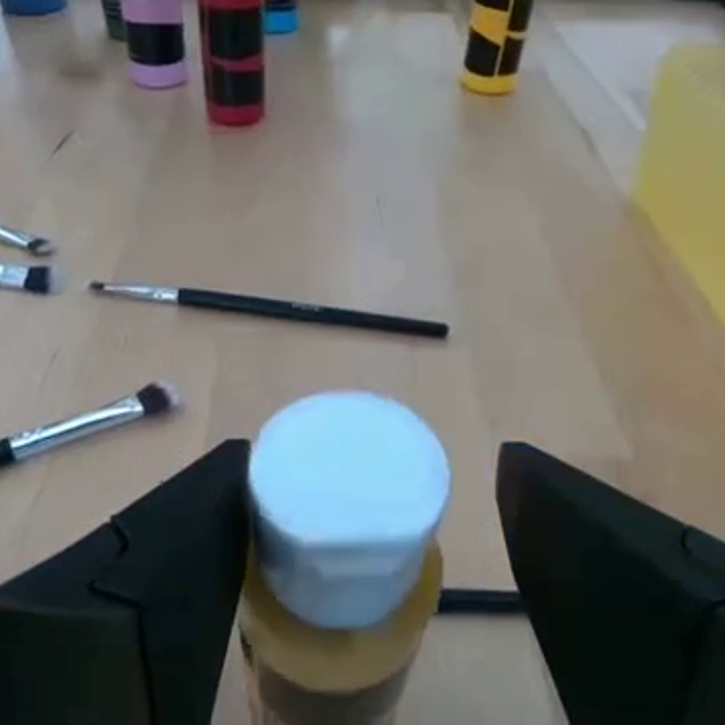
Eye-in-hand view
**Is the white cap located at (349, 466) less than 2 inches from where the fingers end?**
Yes

